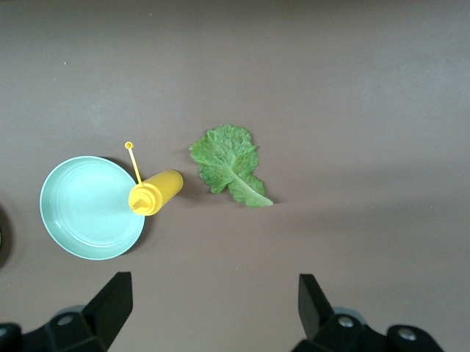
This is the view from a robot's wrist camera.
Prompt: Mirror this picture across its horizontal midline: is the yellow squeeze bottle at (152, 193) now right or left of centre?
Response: Left

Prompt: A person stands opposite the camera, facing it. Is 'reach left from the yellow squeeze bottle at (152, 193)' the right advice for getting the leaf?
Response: Yes

